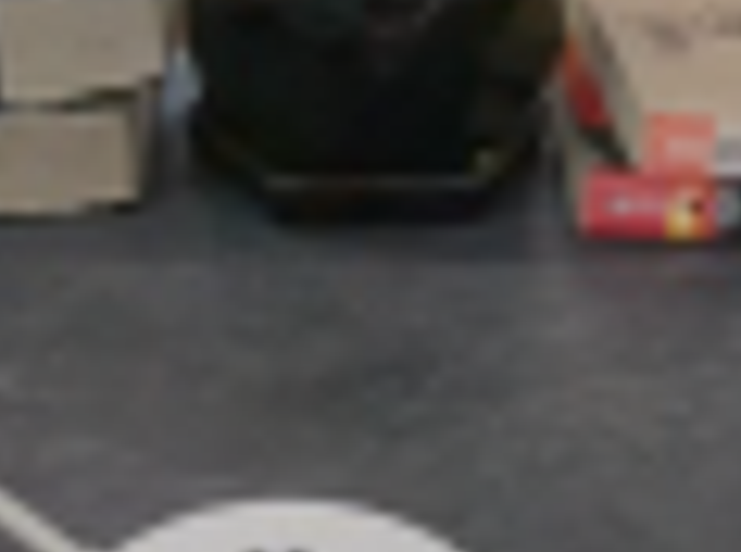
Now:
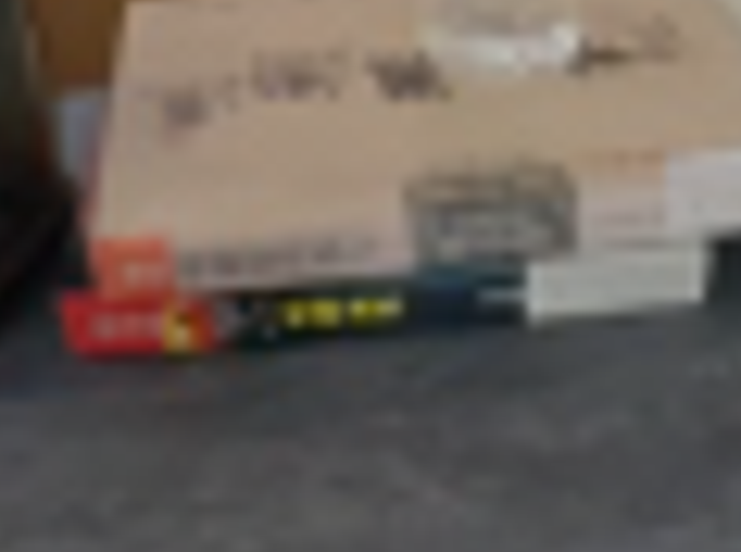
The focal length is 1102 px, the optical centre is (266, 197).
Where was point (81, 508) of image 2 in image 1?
[630, 353]
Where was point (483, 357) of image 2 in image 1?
out of view
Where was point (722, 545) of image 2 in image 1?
out of view
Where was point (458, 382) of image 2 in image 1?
out of view
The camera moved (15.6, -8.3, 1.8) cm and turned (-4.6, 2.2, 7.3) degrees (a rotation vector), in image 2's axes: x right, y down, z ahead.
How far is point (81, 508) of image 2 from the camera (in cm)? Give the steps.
Match in image 1: (630, 353)
Lens distortion: too large to triangulate
Depth ≈ 31.1 cm
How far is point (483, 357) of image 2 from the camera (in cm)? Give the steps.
Match in image 1: out of view, so can't triangulate
Depth ≈ 33.8 cm
